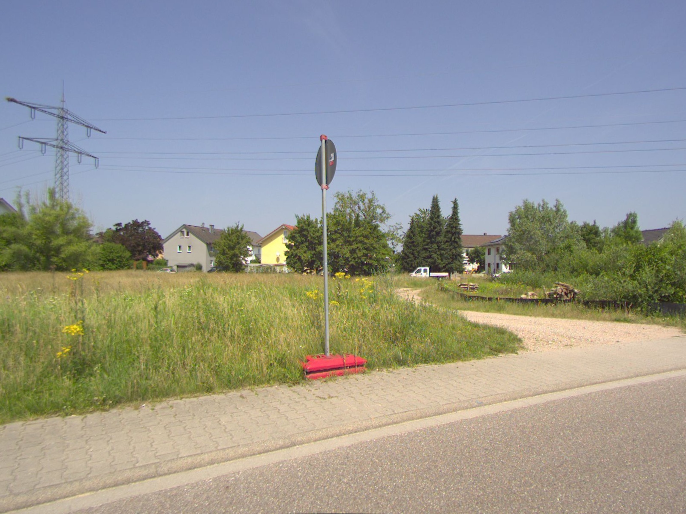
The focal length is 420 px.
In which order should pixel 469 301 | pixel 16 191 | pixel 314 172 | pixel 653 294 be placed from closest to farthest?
pixel 314 172 < pixel 653 294 < pixel 469 301 < pixel 16 191

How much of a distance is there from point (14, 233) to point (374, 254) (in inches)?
1678

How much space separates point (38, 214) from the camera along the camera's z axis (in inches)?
1824

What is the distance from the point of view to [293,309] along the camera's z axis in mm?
6451

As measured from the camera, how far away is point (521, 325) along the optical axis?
896 centimetres

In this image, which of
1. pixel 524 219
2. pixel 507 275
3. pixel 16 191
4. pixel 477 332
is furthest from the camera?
pixel 16 191

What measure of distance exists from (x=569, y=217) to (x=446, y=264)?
27771 mm

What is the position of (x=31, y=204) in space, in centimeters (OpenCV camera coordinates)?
(-3638, -589, 4890)

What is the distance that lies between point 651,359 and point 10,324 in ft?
27.7

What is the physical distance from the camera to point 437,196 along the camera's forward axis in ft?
231

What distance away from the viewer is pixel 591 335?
8194mm

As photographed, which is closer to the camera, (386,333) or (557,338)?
(386,333)

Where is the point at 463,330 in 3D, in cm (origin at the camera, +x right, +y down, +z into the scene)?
(222, 130, 779)

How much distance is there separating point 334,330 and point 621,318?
8681 mm

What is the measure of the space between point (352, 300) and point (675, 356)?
5.50 meters

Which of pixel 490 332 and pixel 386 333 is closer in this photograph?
pixel 386 333

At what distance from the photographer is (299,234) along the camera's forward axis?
186ft

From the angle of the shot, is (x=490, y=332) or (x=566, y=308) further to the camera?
(x=566, y=308)

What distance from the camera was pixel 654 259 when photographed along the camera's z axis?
12158 millimetres

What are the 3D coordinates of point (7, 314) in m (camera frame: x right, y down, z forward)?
(-4.22, 0.69, 5.25)

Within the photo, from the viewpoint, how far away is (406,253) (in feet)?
229

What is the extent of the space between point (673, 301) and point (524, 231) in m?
33.5

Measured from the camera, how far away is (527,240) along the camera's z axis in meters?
43.2
